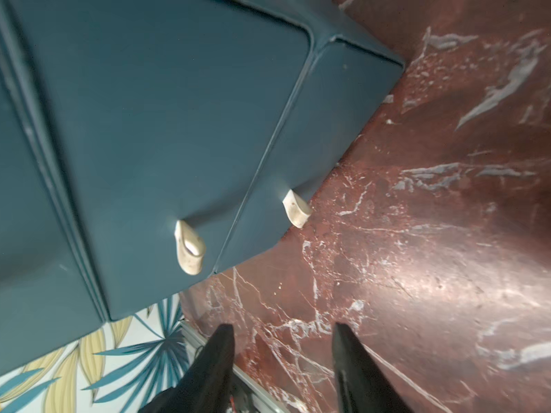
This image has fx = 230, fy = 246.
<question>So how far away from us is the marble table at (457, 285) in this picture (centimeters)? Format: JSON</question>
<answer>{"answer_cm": 13.0}</answer>
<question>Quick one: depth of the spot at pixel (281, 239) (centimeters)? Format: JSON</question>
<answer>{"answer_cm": 24.5}</answer>
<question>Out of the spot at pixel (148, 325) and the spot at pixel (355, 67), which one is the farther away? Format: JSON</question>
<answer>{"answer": "spot at pixel (148, 325)"}</answer>
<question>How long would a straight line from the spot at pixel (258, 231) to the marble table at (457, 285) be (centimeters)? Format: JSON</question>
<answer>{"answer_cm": 13.1}</answer>
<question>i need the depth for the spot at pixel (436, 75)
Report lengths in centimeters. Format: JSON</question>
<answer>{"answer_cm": 11.7}</answer>
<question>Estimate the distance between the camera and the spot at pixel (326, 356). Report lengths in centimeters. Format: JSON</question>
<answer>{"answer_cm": 23.1}</answer>
